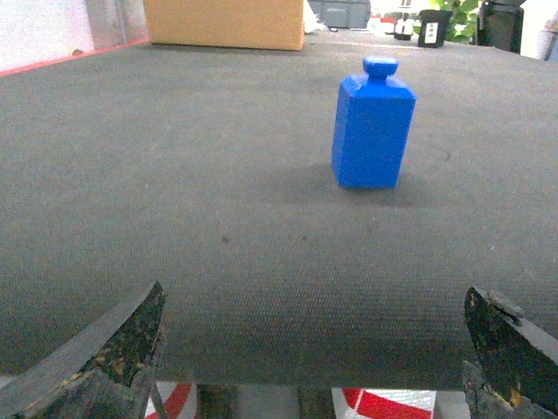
Determine whether the point at (25, 301) is located at a distance greater than 4 inches from the camera. -> yep
Determine whether the point at (475, 316) is located at a distance greater than 1.7 inches from the camera. -> yep
Determine whether the point at (541, 312) is located at a distance greater than 6 inches from the camera. -> yep
Determine whether the point at (476, 123) is located at a distance greater than 7 inches from the camera. -> yep
Determine whether the point at (503, 312) is located at a distance greater than 1.5 inches from the camera. -> yep
Determine whether the point at (60, 223) is located at a distance greater than 4 inches from the camera. -> yep
What's the camera's distance to the point at (530, 307), in inches? Tell me briefly. -> Estimated at 7.1 inches.
Based on this photo, what's the distance between the point at (503, 312) and the point at (60, 223), in inches? Answer in a sentence. -> It's about 9.5 inches.
